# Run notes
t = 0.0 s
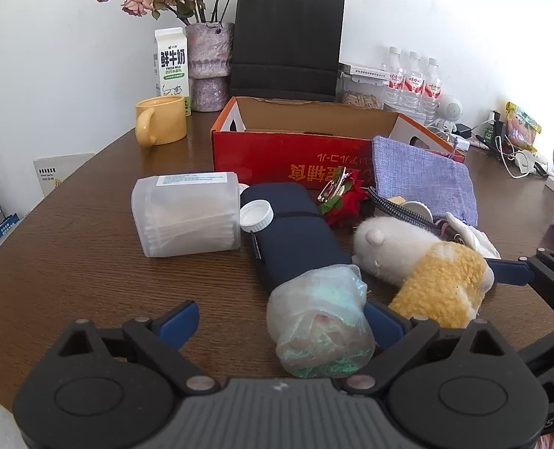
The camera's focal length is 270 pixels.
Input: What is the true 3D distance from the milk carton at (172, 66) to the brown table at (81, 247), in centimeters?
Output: 50.3
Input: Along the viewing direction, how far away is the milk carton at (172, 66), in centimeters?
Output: 53.4
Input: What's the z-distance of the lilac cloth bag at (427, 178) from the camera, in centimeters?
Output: 29.4
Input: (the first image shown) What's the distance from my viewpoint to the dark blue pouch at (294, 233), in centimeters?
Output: 21.4
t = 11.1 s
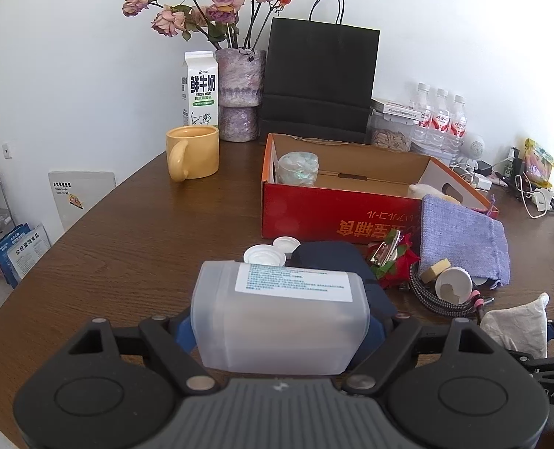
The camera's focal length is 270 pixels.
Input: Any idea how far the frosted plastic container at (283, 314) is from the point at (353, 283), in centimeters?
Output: 3.6
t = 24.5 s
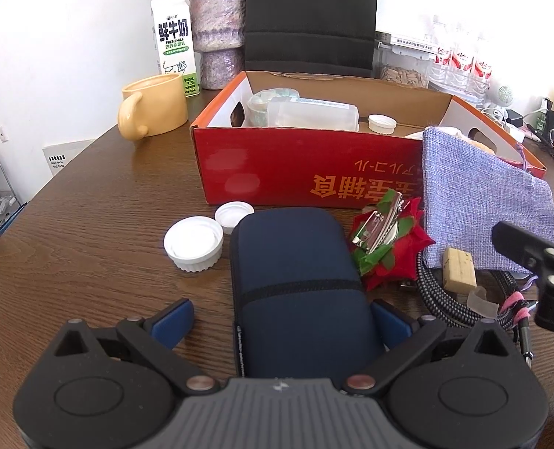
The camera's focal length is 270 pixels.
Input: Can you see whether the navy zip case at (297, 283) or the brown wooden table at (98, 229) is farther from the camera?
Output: brown wooden table
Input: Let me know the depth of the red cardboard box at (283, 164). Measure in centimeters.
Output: 19.6
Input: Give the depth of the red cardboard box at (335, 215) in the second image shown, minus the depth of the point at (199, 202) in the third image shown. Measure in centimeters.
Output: 6.5
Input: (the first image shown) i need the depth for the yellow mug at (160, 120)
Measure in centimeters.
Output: 42.4
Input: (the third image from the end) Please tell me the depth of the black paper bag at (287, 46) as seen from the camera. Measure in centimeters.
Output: 55.1
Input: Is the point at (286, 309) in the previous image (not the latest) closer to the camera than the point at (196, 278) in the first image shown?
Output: Yes.
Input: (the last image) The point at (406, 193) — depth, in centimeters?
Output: 20.6
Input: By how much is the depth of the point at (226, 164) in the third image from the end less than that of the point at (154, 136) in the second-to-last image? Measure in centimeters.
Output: 49.1
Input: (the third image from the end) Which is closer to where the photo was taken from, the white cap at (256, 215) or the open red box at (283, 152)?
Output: white cap
